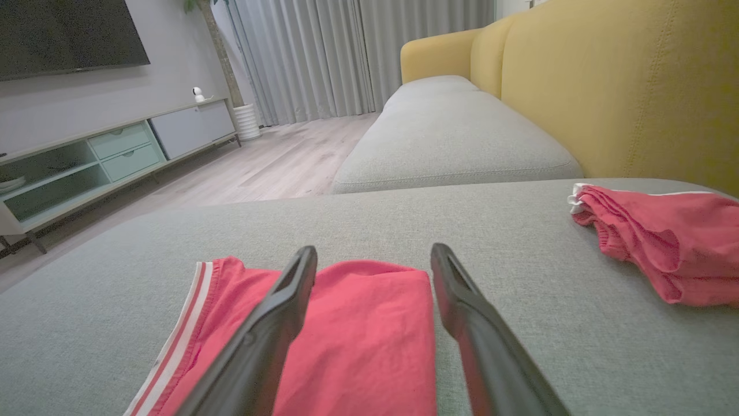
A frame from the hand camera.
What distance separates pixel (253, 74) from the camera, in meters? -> Approx. 3.656 m
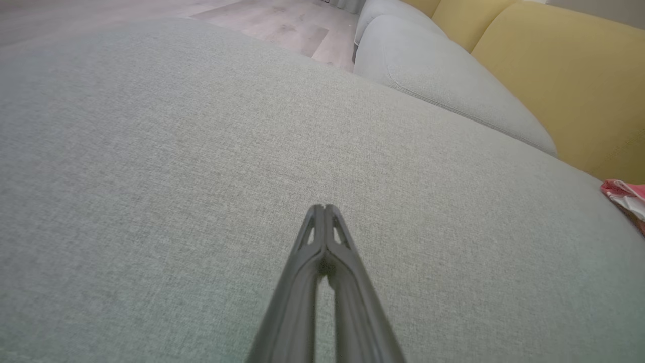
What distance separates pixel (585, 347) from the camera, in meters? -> Approx. 0.180 m
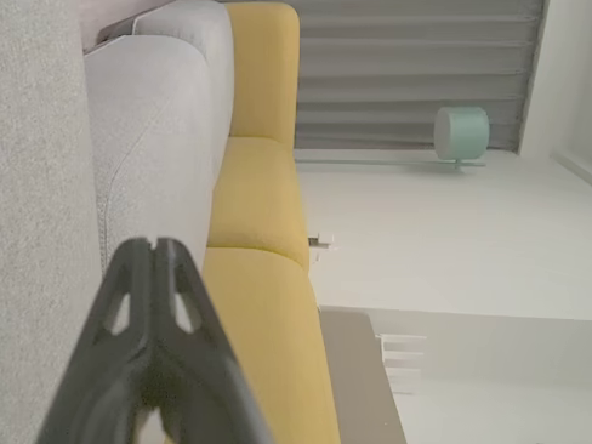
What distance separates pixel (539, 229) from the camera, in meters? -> Approx. 2.924 m
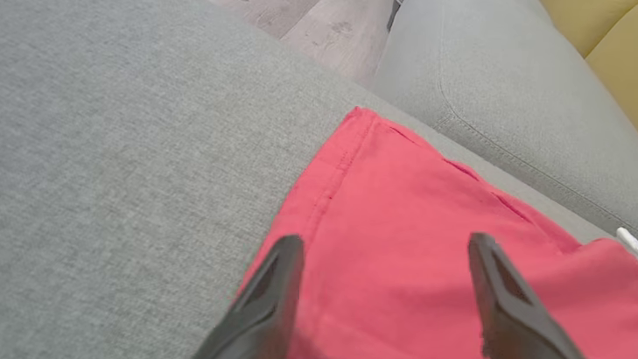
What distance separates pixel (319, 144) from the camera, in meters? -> Approx. 0.232 m
